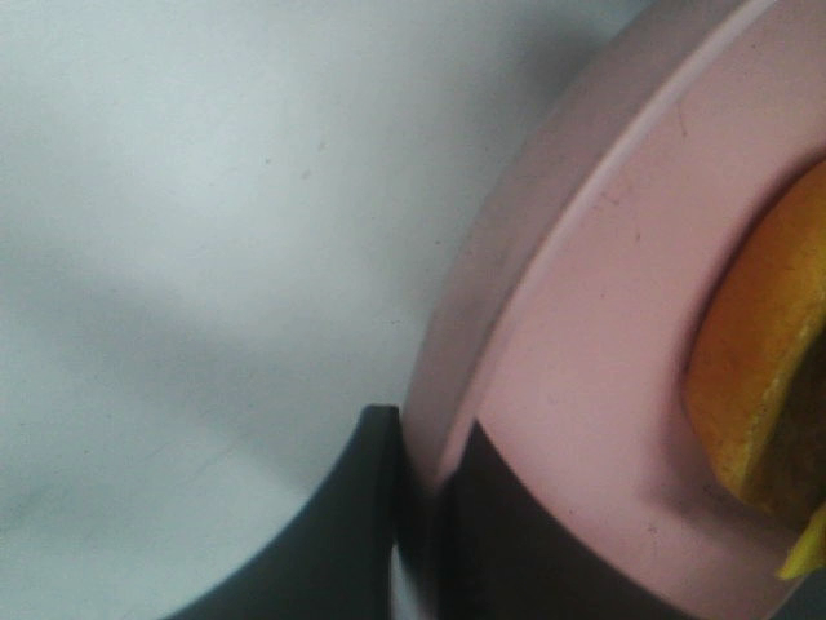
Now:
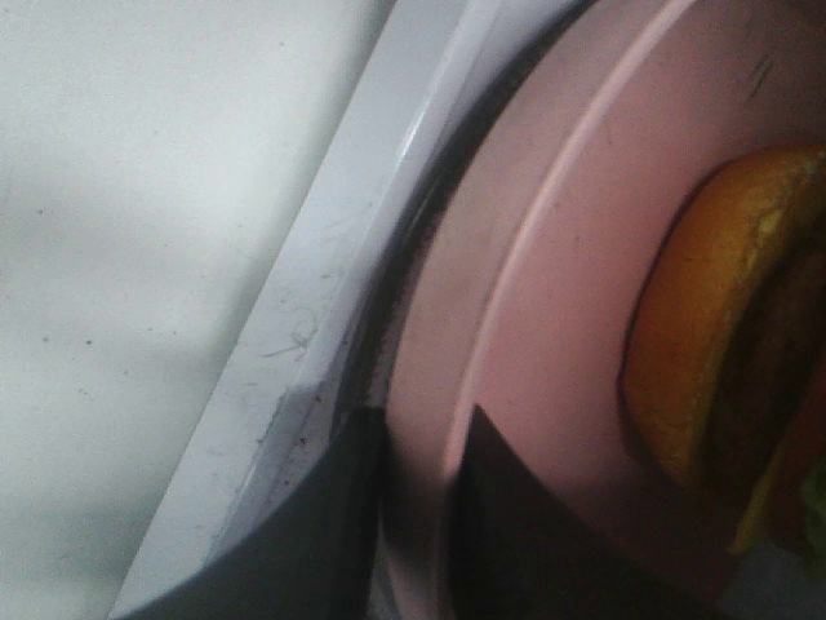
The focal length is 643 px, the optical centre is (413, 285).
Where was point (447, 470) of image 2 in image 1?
moved
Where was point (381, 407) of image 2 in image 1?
on the gripper
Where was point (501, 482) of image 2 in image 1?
on the gripper
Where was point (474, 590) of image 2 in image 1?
on the gripper
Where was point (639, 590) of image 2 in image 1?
on the gripper
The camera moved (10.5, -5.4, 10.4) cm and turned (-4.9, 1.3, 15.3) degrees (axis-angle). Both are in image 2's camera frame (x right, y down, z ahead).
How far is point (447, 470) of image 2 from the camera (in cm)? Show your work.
Same point in image 1: it moved, so can't triangulate
Estimated depth ≈ 9.2 cm
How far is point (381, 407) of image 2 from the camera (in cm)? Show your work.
Same point in image 1: it moves with the camera, so can't triangulate
Estimated depth ≈ 11.6 cm
